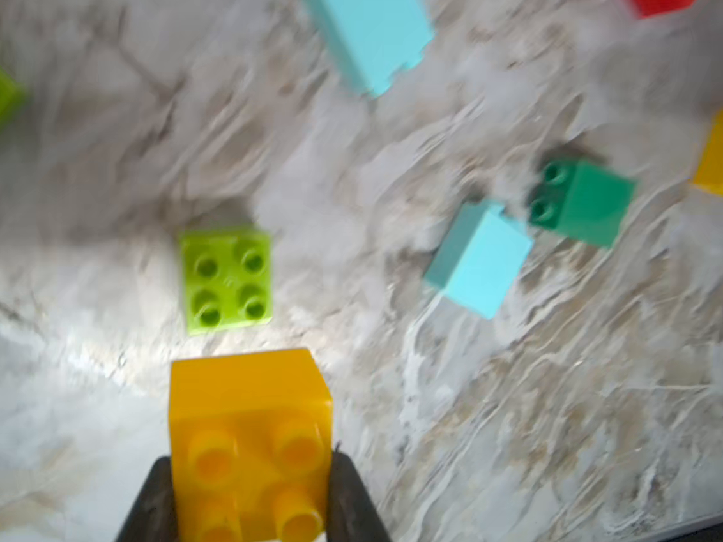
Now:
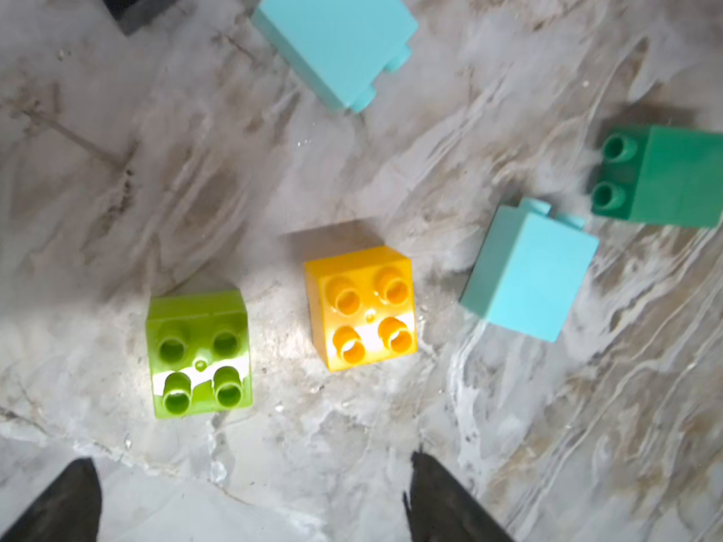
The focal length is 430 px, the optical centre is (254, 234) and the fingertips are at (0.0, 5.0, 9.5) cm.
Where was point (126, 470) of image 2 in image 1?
[115, 388]
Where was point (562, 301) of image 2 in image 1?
[500, 288]
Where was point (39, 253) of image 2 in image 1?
[75, 161]
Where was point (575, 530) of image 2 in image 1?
[478, 492]
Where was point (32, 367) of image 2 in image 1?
[44, 271]
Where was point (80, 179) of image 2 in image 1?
[128, 101]
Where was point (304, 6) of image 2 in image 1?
out of view
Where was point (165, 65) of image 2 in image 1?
[223, 17]
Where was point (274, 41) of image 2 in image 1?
[319, 20]
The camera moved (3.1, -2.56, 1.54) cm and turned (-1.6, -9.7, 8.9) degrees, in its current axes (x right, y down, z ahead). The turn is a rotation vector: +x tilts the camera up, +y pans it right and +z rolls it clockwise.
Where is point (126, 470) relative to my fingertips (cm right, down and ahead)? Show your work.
In image 1: (115, 388)
Lens distortion: small
Corrected for the turn = (115, 388) rotated by (1.6, 9.7, -8.9) degrees = (216, 383)
Disparity in x = 216 - 126 = 90 px
Pixels from centre = 216 - 254 = -38 px
Depth = (focal length * move right - pixels from centre * move ahead) / disparity = (430 * 3.1 - (-38) * 1.54) / 90 = (1333 - (-58.52)) / 90 = 1391.52 / 90 = 15.5 cm
Right of the camera ~ -4.6 cm
Down from the camera ~ 8.0 cm
Offset = (right, down, depth) - fingertips = (-4.6, 8.0, 15.5) - (0.0, 5.0, 9.5) = (-4.6, 3.0, 6.0) cm
Would the fingertips close on that exact spot? no
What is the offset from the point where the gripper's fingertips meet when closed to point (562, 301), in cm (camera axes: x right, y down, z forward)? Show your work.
In image 1: (500, 288)
Lens distortion: small
Corrected for the turn = (500, 288) rotated by (1.6, 9.7, -8.9) degrees = (613, 232)
Disparity in y = 232 - 301 = -69 px
Pixels from centre = 232 - 234 = -2 px
Depth = (focal length * move down - pixels from centre * move ahead) / disparity = (430 * (-2.56) - (-2) * 1.54) / (-69) = (-1100.8 - (-3.08)) / (-69) = -1097.72 / (-69) = 15.9 cm
Right of the camera ~ 11.4 cm
Down from the camera ~ 2.3 cm
Offset = (right, down, depth) - fingertips = (11.4, 2.3, 15.9) - (0.0, 5.0, 9.5) = (11.4, -2.7, 6.4) cm
Would the fingertips close on that exact spot? no
